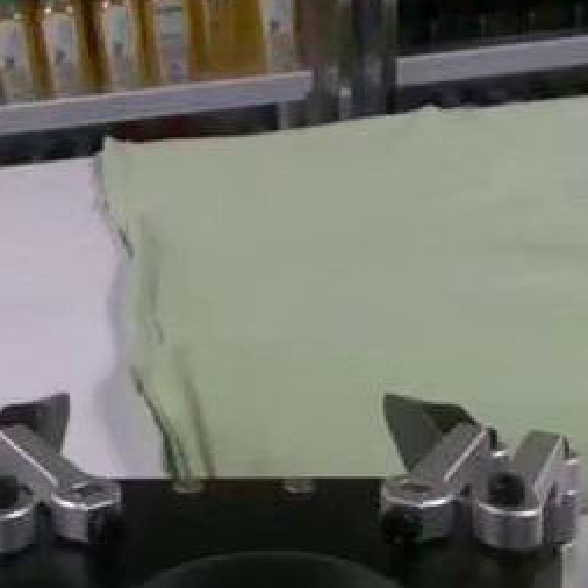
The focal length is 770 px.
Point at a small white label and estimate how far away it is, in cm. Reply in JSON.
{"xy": [122, 52], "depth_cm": 103.6}
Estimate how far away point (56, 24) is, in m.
1.014
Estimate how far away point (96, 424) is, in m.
0.303
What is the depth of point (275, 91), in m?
1.055
